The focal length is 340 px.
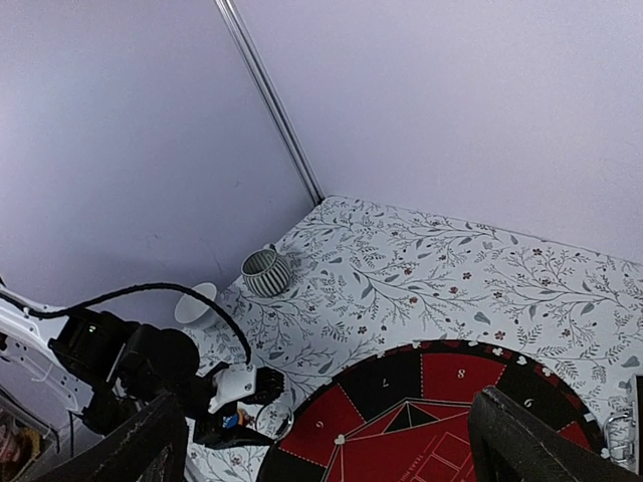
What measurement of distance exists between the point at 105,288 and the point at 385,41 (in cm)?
79.1

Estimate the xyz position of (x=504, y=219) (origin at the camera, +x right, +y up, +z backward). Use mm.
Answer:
(359, 39, -611)

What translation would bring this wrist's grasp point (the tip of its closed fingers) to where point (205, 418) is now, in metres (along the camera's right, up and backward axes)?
(-0.144, -0.165, -0.266)

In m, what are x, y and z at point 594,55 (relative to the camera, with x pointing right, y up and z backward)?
(0.360, 0.243, -0.308)

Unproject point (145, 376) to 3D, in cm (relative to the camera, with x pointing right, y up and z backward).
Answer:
(-17.8, -13.8, -29.3)

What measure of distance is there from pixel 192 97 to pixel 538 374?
0.872 meters

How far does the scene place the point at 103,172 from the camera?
634 millimetres

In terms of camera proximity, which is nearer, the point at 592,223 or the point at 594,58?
the point at 594,58

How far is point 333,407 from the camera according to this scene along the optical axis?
1.584ft

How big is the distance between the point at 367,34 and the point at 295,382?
631 millimetres

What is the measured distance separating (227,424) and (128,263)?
52.1 cm

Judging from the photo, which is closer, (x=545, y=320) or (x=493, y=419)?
(x=493, y=419)

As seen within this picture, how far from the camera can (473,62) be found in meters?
0.453

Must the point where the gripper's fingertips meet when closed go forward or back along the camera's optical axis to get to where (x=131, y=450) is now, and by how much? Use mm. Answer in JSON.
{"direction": "back", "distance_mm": 32}

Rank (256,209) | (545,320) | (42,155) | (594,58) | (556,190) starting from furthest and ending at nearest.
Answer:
(256,209) → (42,155) → (556,190) → (545,320) → (594,58)

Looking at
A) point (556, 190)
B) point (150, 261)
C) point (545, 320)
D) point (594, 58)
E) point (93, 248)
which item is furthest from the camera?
point (150, 261)

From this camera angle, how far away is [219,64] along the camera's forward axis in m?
0.747

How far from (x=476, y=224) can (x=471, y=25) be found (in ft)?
1.309

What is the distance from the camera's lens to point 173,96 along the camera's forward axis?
69.6 cm

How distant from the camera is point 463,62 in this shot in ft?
1.525

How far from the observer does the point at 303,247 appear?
846mm

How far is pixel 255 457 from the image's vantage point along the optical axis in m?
0.455

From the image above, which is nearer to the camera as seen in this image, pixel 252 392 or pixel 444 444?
pixel 252 392

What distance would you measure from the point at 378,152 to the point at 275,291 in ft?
1.253

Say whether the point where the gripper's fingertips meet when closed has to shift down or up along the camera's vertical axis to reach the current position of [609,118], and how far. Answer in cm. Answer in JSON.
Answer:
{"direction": "up", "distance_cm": 22.2}

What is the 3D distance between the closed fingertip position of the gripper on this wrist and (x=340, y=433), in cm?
42.0

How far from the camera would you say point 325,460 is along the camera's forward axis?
416 mm
